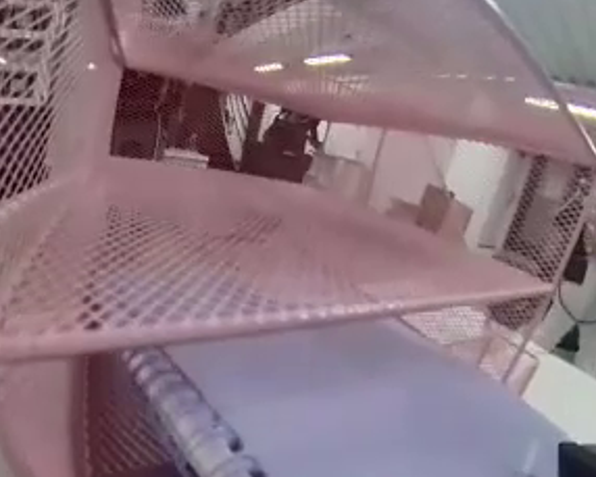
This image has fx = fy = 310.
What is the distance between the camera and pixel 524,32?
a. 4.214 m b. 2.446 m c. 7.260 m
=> b
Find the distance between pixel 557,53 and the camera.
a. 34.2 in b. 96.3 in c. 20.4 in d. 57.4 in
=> b
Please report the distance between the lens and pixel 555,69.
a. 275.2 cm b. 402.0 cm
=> a
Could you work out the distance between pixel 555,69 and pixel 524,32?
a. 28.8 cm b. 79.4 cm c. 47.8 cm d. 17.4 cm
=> b
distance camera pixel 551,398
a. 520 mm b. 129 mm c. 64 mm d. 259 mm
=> d
